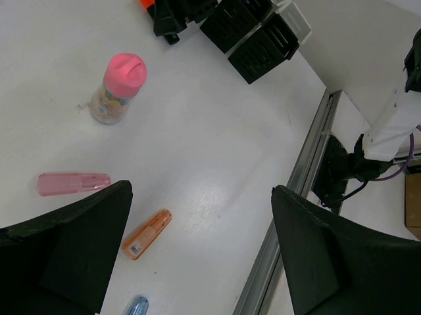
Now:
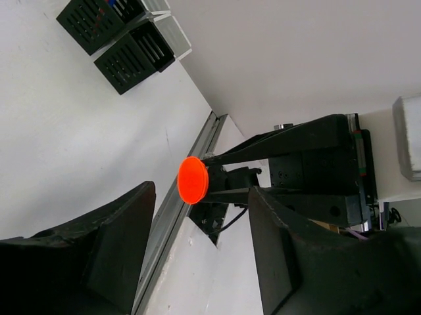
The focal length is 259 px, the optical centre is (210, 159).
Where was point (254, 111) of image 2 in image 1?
[374, 84]
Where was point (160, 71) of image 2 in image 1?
[289, 58]
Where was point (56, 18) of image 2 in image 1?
[200, 27]
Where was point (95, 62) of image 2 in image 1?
[228, 59]
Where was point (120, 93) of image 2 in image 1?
[249, 83]
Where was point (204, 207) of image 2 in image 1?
[326, 183]
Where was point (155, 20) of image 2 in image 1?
[280, 10]
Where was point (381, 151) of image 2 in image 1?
out of view
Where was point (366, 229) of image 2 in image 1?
out of view
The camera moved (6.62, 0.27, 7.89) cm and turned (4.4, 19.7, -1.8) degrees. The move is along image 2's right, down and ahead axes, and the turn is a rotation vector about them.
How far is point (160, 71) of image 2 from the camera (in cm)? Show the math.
In image 1: (289, 58)
Lens distortion: small
With the camera's turn undone = (289, 58) rotated by (-4.4, -19.7, 1.8) degrees = (199, 85)
Disparity in x = 199 - 160 = 39 px
Pixels from centre = 199 - 210 = -11 px
Depth = (focal length * move right - pixels from centre * move ahead) / disparity = (259 * 6.62 - (-11) * 7.89) / 39 = (1714.58 - (-86.79)) / 39 = 1801.37 / 39 = 46.2 cm
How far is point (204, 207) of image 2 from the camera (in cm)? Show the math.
In image 1: (326, 183)
Lens distortion: small
With the camera's turn undone = (326, 183) rotated by (-4.4, -19.7, 1.8) degrees = (230, 203)
Disparity in x = 230 - 204 = 26 px
Pixels from centre = 230 - 210 = 20 px
Depth = (focal length * move right - pixels from centre * move ahead) / disparity = (259 * 6.62 - 20 * 7.89) / 26 = (1714.58 - 157.8) / 26 = 1556.78 / 26 = 59.9 cm
